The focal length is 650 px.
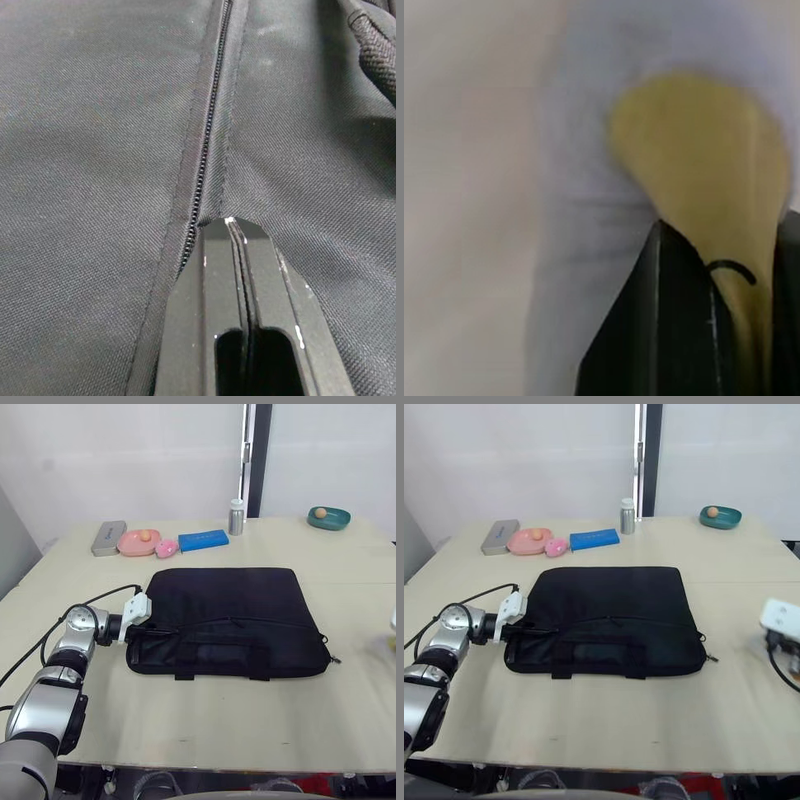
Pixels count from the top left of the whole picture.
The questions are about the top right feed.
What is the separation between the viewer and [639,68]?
0.307 ft

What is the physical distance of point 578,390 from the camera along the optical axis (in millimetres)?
62

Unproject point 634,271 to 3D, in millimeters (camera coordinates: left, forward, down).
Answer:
(-4, 70, 8)

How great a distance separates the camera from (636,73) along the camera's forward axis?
3.68 inches

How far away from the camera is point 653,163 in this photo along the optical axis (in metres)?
0.081

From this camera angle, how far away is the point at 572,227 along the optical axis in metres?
0.105

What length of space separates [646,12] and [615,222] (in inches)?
1.28

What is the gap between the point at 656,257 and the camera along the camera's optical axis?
2.75 inches

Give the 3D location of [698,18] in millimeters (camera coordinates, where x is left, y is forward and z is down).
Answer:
(-15, 97, -27)

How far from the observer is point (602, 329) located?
6.5 cm

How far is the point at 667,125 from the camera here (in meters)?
0.081
